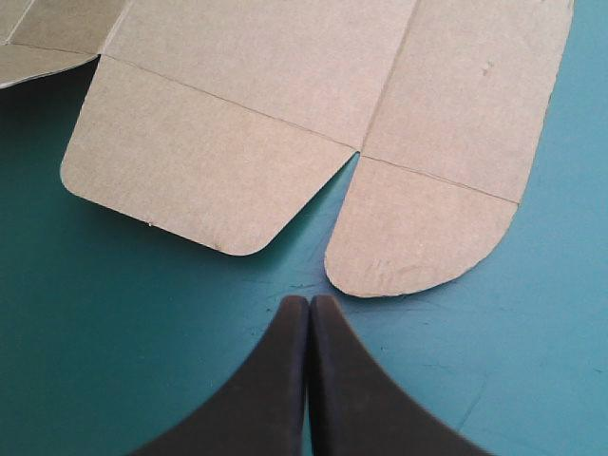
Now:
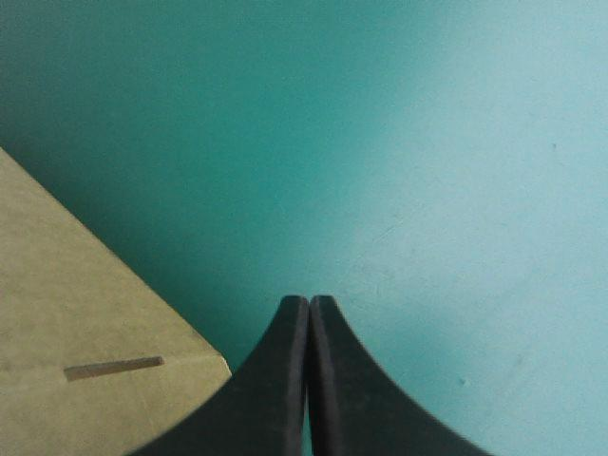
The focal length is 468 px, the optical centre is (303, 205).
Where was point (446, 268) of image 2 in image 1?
out of view
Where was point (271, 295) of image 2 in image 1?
out of view
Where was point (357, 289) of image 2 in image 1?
out of view
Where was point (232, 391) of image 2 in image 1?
on the gripper
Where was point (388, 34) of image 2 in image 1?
out of view
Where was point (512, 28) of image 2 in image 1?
out of view
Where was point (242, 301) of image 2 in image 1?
out of view
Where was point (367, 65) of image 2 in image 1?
out of view
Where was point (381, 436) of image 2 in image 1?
on the gripper
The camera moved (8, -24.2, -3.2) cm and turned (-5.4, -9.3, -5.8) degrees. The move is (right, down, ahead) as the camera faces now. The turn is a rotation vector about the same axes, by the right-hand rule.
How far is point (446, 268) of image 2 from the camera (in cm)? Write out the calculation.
Match in image 1: out of view, so can't triangulate
Depth by eye: about 31.9 cm
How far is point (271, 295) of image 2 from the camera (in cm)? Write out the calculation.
Match in image 1: out of view, so can't triangulate
Depth by eye: about 34.0 cm
